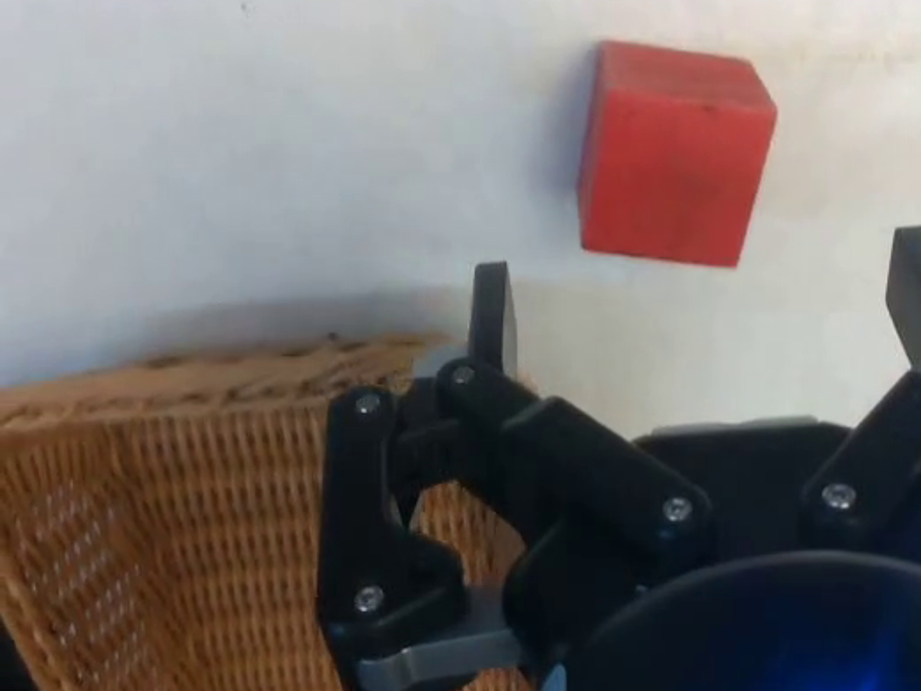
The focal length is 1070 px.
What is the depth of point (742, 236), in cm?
32.4
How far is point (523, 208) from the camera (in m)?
0.369
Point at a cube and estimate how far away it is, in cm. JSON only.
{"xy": [675, 151], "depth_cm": 30.7}
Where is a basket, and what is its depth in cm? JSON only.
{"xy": [178, 560], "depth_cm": 44.1}
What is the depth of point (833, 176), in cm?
36.7
